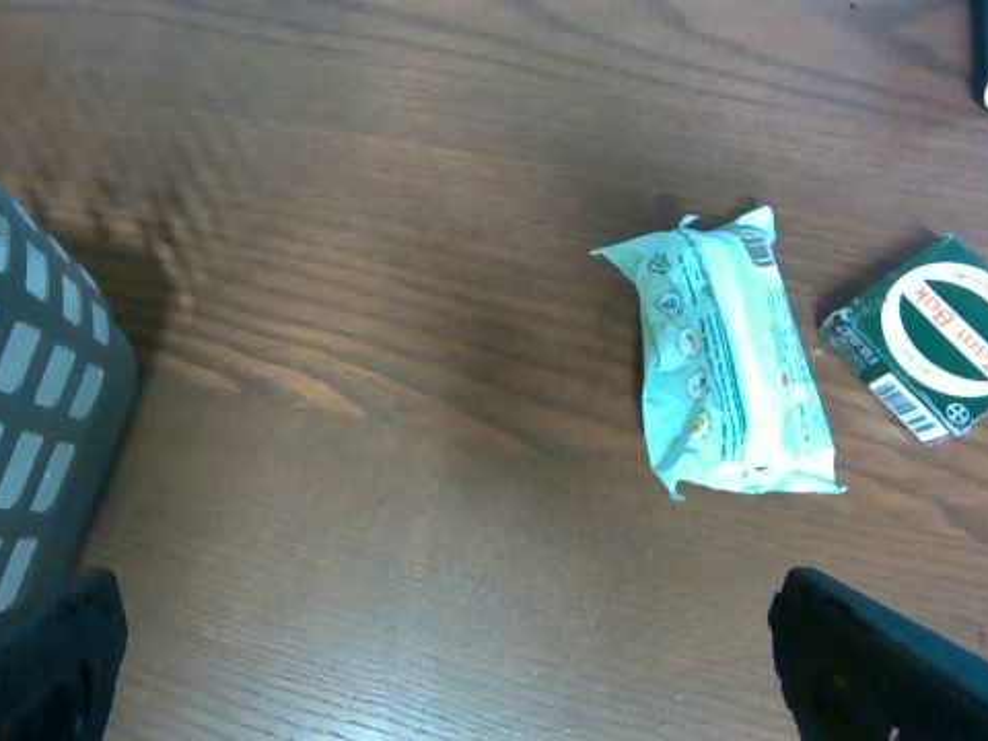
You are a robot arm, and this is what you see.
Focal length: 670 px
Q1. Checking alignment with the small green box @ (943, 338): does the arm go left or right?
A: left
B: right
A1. B: right

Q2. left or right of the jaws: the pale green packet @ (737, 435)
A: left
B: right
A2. B: right

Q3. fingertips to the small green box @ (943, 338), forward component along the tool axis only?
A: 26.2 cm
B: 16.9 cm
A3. B: 16.9 cm

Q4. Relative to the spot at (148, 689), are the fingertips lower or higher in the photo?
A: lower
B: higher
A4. B: higher

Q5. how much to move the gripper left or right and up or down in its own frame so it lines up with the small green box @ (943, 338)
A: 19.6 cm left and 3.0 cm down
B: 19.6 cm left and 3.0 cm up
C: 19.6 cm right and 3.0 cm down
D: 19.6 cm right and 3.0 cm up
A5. C: 19.6 cm right and 3.0 cm down

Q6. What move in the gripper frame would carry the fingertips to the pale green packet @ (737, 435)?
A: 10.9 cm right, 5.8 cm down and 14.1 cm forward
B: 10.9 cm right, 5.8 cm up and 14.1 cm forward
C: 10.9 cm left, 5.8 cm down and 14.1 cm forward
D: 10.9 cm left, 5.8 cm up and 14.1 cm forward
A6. A: 10.9 cm right, 5.8 cm down and 14.1 cm forward

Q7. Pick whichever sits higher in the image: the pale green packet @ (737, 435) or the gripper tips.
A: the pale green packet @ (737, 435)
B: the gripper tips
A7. A: the pale green packet @ (737, 435)

